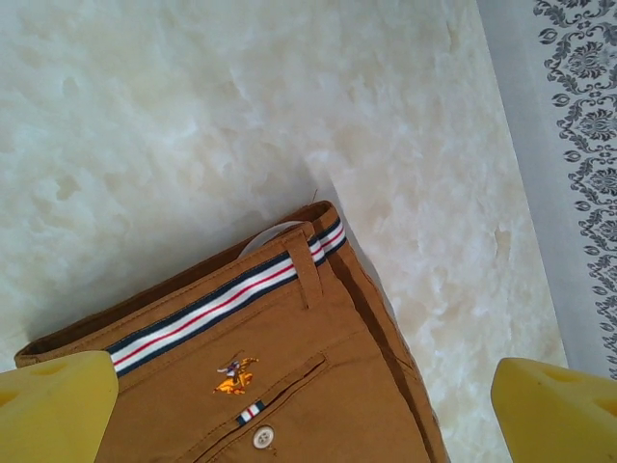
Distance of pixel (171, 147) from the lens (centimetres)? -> About 23.6 centimetres
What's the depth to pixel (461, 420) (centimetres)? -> About 41.8 centimetres
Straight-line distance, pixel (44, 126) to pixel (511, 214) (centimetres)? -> About 42.4 centimetres
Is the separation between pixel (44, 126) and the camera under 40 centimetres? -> Yes
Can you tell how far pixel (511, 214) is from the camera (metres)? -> About 0.411 metres
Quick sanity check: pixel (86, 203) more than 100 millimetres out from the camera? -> Yes
